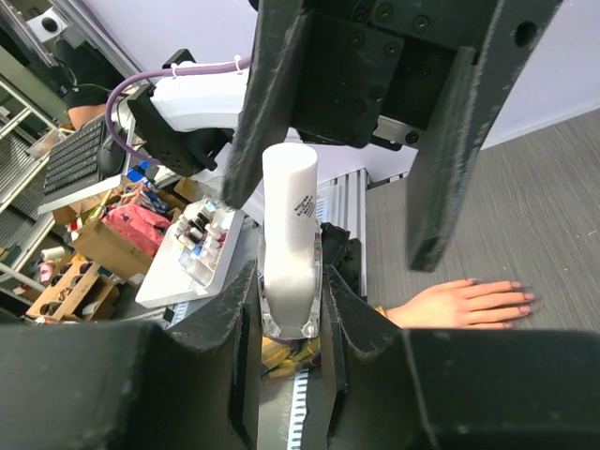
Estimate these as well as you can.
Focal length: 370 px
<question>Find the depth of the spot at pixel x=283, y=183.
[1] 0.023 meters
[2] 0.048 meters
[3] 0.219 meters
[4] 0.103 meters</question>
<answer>4</answer>
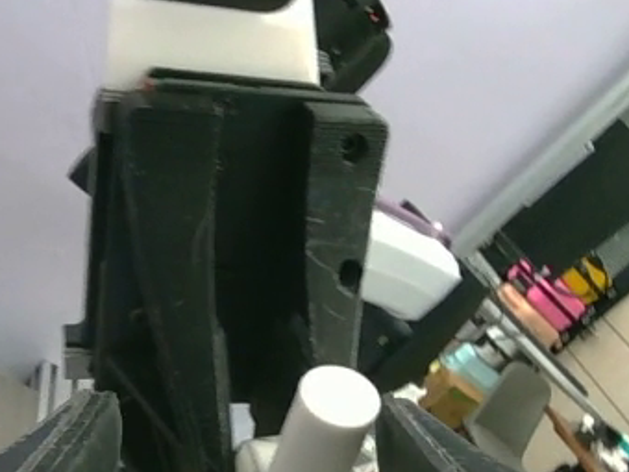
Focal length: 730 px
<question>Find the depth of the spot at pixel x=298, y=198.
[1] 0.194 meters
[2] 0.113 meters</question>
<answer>1</answer>
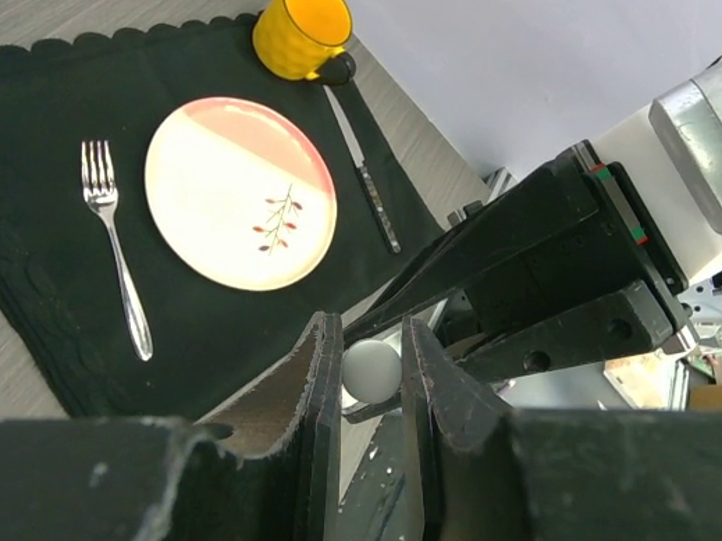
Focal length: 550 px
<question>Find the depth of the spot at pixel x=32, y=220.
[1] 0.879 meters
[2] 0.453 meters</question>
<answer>2</answer>
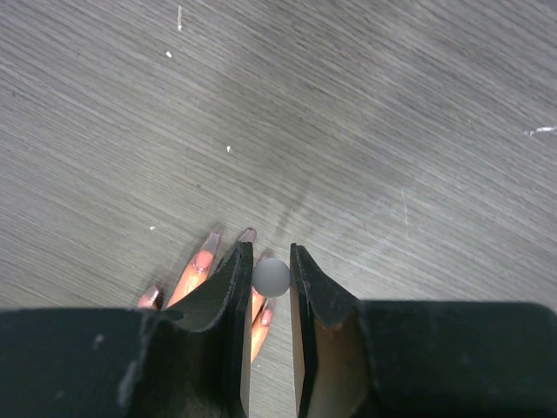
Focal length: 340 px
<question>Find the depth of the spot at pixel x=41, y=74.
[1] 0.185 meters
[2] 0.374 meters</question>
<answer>1</answer>
